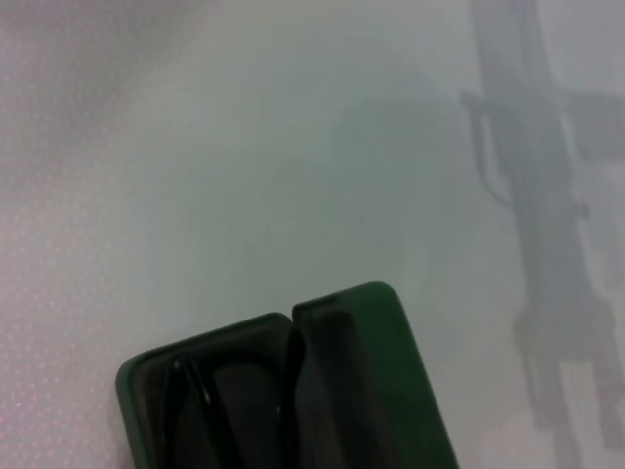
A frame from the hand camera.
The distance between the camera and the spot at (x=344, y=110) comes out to 28.8 cm.
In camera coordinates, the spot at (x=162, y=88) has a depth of 23.5 cm.
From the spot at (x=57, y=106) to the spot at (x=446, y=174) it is 19.4 cm.
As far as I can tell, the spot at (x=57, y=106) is 20.9 cm from the camera.
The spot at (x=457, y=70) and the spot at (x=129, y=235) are 21.7 cm apart.
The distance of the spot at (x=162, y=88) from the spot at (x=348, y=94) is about 9.6 cm.
